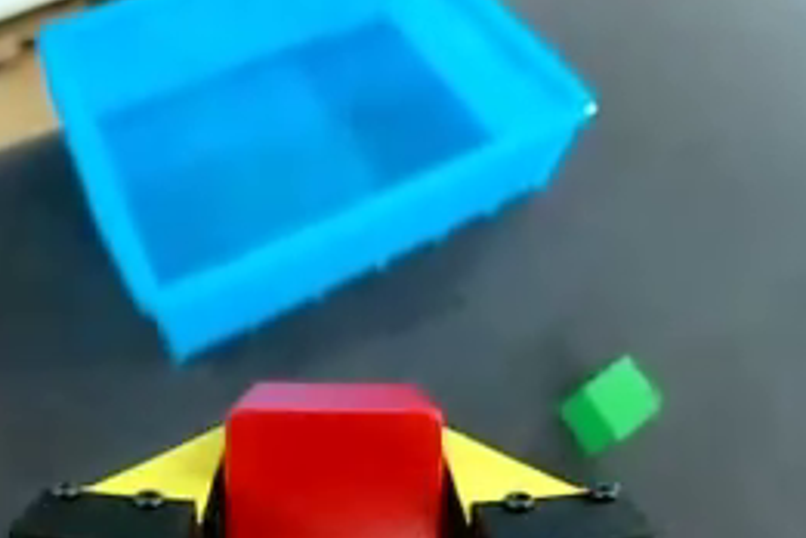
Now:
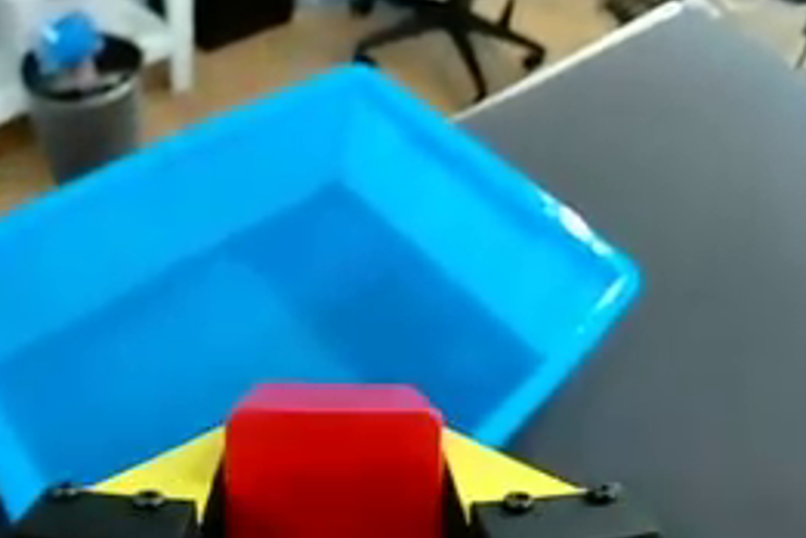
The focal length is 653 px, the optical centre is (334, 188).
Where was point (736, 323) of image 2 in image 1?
[714, 199]
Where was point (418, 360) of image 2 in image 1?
[421, 158]
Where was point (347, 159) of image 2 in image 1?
[396, 2]
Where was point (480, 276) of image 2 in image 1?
[483, 104]
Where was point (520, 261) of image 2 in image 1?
[511, 90]
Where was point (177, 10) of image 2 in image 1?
out of view
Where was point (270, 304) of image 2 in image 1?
[313, 100]
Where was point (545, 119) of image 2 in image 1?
[583, 2]
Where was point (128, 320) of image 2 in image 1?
[202, 98]
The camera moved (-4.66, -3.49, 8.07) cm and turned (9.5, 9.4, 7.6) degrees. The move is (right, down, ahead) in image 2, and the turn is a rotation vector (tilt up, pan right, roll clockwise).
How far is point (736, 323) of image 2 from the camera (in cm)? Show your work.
Match in image 1: (714, 199)
Lens distortion: too large to triangulate
Estimated depth ≈ 31.7 cm
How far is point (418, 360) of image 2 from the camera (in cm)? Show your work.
Match in image 1: (421, 158)
Lens distortion: small
Without the rotation = (421, 158) rotated by (-9.5, -9.4, -7.6) degrees = (316, 262)
Shift in x = 316 - 418 = -102 px
Pixels from centre = 316 - 334 = -18 px
Depth = (focal length · move right - pixels from centre · move ahead) / shift = (653 · (-4.66) - (-18) · 8.07) / (-102) = (-3042.98 - (-145.26)) / (-102) = -2897.72 / (-102) = 28.4 cm
